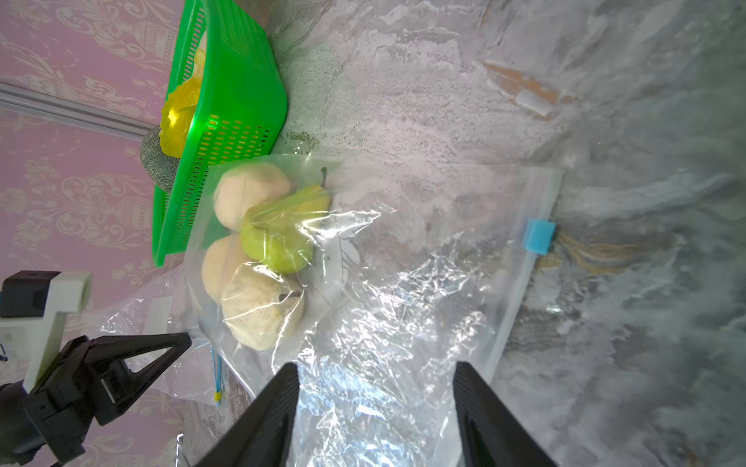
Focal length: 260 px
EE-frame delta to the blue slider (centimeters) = right: 7.8 / up: 2.9 / forward: 4.8
